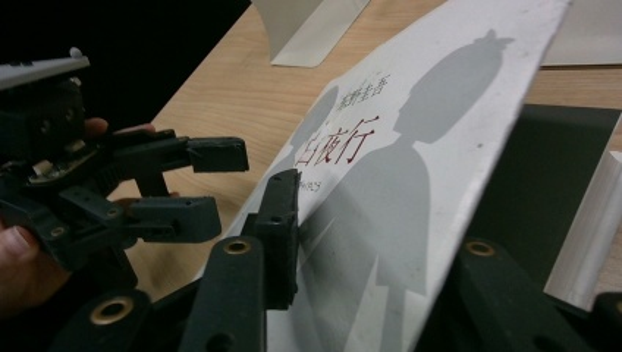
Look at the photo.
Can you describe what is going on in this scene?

Black gripper parts are close to a pale printed cover that is tilted up above a wooden table. On the left, a hand is holding another black mechanical device. Other pale and dark flat items lie around the table.

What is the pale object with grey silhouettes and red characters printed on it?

A book cover or book jacket

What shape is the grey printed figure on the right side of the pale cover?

A person's head and upper body in silhouette

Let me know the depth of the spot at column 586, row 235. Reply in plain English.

The depth of the spot at column 586, row 235 is 12.4 centimetres.

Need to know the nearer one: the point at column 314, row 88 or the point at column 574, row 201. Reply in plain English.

Of the point at column 314, row 88 and the point at column 574, row 201, the one in front from the camera's view is the point at column 574, row 201.

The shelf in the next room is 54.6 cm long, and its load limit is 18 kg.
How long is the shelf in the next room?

54.6 cm

